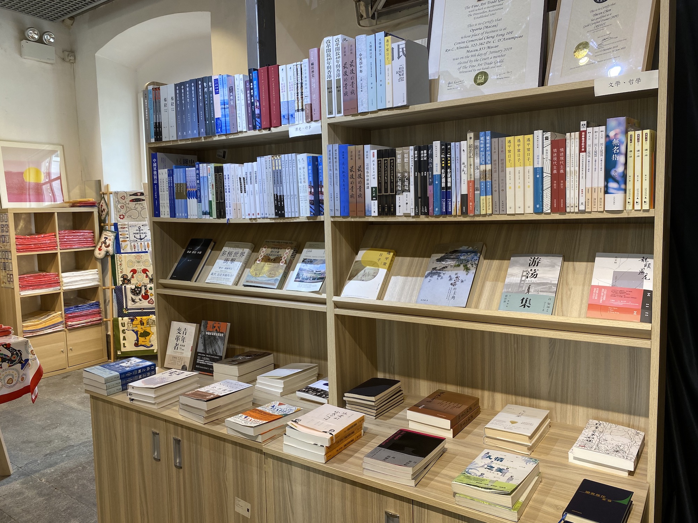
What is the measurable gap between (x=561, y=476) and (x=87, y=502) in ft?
8.65

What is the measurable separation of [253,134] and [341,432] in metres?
1.25

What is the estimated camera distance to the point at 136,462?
7.84ft

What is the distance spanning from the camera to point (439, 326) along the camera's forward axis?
7.09 ft

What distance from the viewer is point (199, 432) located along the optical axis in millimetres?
2115

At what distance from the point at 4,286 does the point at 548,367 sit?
5005 mm

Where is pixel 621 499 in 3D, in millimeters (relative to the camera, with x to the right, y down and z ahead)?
(707, 618, 1369)

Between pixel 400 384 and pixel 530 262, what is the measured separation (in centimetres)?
74

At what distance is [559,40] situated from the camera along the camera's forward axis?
163 cm

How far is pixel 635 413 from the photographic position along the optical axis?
1746 mm

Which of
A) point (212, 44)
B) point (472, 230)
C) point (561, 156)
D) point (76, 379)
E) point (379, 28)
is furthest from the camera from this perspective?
point (76, 379)

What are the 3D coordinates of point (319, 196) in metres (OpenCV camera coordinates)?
(-0.12, -0.26, 2.06)

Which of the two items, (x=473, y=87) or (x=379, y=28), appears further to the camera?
(x=379, y=28)

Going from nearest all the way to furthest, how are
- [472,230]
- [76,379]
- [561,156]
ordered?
1. [561,156]
2. [472,230]
3. [76,379]

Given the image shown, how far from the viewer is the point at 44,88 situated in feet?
17.5

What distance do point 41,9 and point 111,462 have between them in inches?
182

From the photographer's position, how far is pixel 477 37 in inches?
70.1

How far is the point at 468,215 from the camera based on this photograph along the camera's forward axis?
67.7 inches

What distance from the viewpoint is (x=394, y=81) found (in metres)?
1.78

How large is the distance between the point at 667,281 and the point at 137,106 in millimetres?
5589

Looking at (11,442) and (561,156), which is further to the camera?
(11,442)

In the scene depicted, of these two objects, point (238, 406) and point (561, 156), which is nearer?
point (561, 156)

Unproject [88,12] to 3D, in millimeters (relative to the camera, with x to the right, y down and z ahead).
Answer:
(-2644, -2524, 5344)
